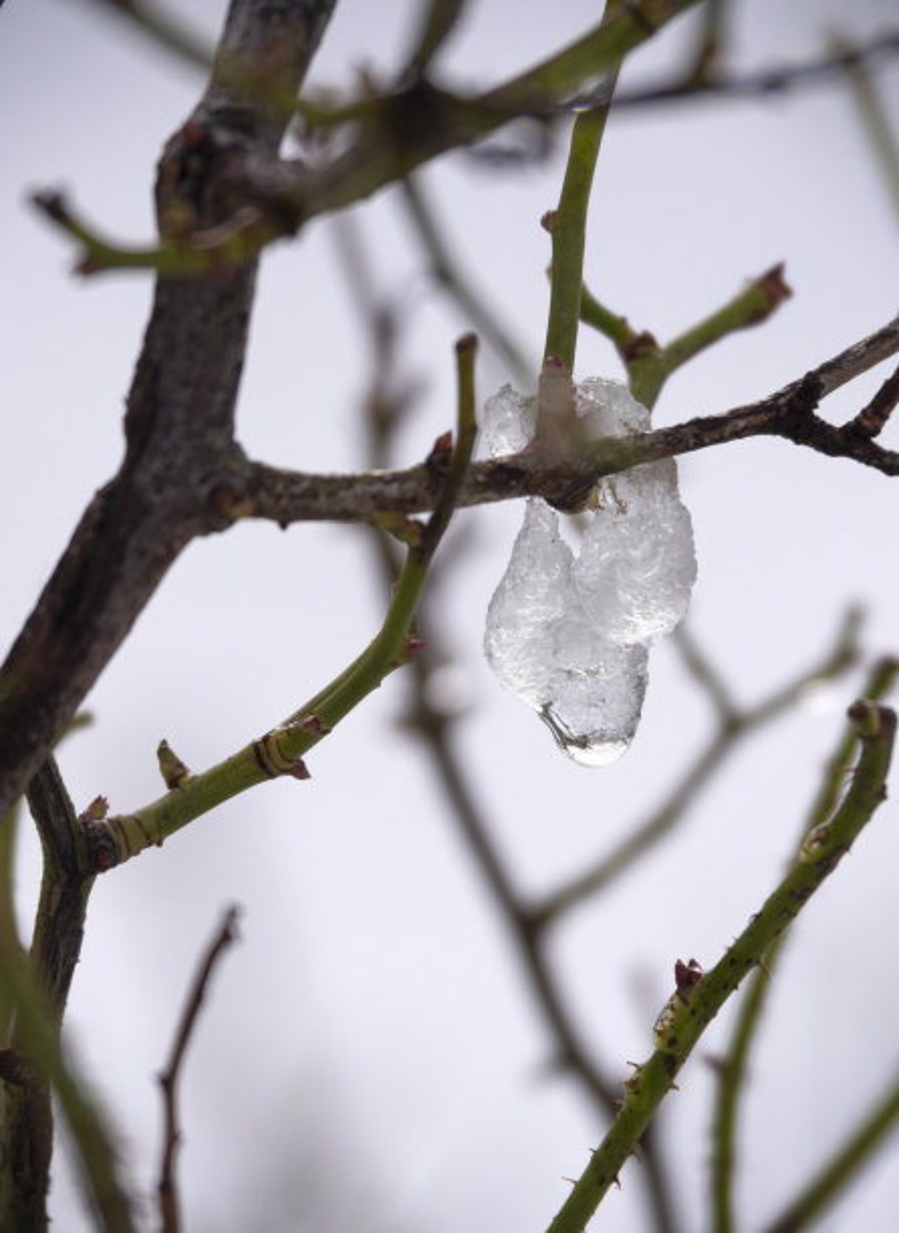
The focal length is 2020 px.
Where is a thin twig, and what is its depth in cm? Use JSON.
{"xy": [696, 778], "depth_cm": 37.8}
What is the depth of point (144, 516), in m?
0.198
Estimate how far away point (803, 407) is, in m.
0.219
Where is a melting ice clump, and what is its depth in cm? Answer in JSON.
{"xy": [589, 587], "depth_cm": 26.1}
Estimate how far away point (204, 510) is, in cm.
20.0
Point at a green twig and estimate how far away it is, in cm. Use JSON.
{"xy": [329, 700], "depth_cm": 22.2}
